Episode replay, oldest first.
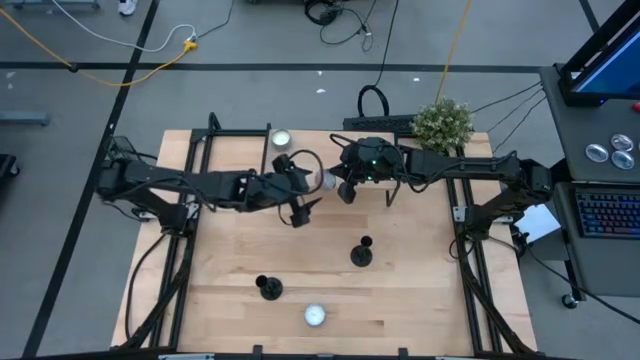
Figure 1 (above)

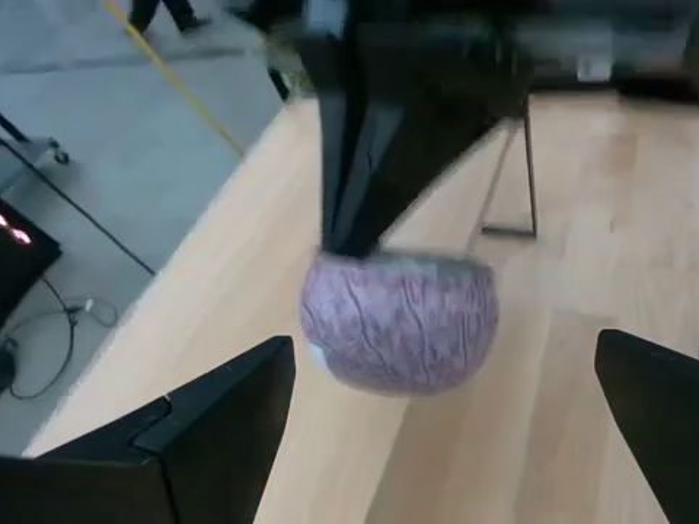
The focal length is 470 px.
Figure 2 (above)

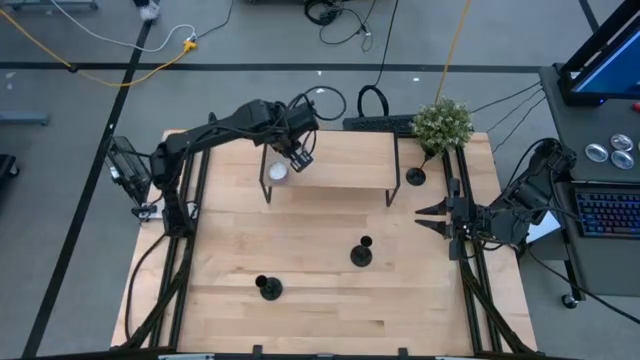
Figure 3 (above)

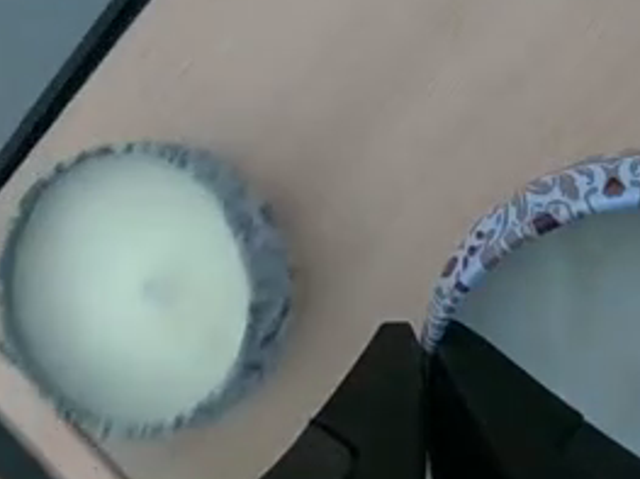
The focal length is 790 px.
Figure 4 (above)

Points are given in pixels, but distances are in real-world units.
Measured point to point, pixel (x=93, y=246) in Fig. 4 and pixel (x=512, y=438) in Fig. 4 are 11.4 cm apart.
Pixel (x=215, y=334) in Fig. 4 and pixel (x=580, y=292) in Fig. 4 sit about 7.7 cm from each other.
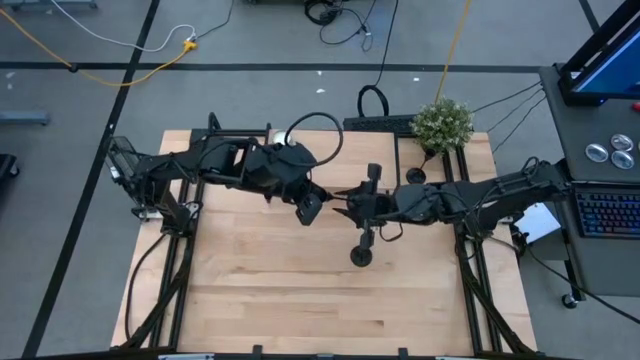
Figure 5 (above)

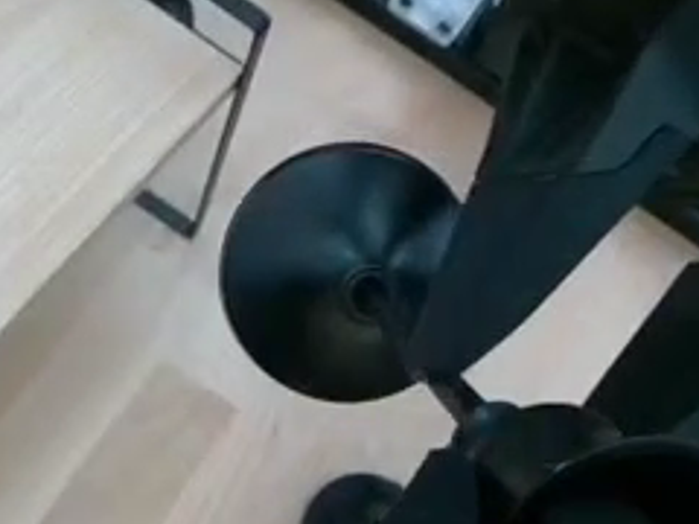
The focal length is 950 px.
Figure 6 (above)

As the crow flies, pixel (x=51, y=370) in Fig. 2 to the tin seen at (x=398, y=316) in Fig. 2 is 205.3 cm.
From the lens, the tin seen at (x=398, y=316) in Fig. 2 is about 11.9 cm away.
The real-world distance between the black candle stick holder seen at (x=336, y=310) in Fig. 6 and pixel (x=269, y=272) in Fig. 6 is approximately 1.3 cm.
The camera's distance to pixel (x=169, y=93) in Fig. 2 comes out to 306.7 cm.
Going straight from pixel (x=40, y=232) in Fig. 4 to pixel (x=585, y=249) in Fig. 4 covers 11.3 cm.
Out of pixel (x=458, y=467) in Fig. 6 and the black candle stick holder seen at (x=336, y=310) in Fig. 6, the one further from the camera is the black candle stick holder seen at (x=336, y=310) in Fig. 6.
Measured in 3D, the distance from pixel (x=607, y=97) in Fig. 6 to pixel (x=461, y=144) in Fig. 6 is 48.9 cm.
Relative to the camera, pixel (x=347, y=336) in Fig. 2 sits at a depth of 12.3 cm.
